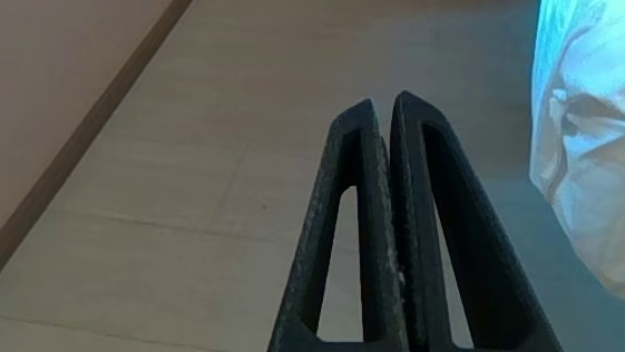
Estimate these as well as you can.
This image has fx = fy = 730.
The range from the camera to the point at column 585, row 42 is 52.0 cm.
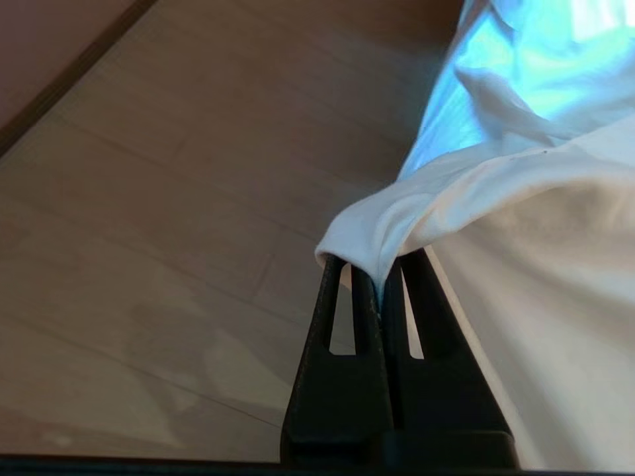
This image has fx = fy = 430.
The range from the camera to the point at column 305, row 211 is 107.7 cm.
